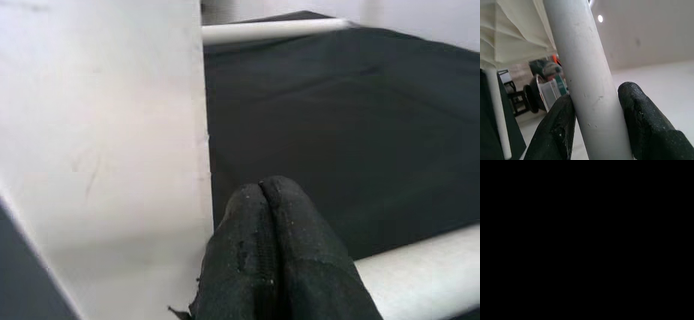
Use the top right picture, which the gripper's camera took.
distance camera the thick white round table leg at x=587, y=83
Looks like 7.8 centimeters.
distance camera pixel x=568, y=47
Looks like 7.8 centimeters.
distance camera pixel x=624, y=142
Looks like 7.5 centimeters.
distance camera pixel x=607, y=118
Looks like 7.5 centimeters.
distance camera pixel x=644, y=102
Looks like 6.7 centimeters.
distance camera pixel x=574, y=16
Looks like 7.6 centimeters.
